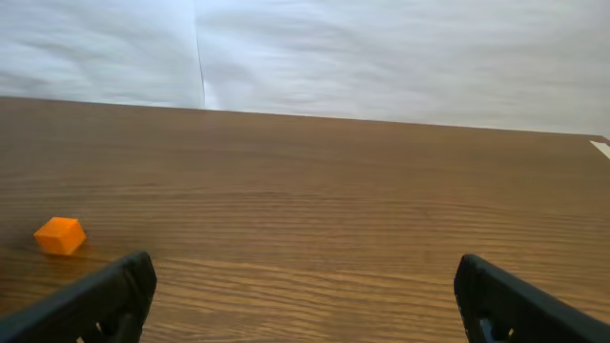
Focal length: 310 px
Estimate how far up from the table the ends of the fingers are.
roughly 6.7 inches
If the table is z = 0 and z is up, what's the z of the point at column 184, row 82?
roughly 2.1 inches
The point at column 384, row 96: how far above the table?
roughly 2.0 inches
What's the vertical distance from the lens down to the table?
roughly 9.9 inches
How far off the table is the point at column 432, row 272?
roughly 0.0 inches
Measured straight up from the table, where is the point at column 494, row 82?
roughly 3.6 inches
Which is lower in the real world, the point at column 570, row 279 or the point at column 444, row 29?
the point at column 570, row 279
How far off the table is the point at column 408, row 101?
roughly 1.8 inches
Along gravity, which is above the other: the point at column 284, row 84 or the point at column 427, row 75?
the point at column 427, row 75
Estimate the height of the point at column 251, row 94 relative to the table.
roughly 1.5 inches
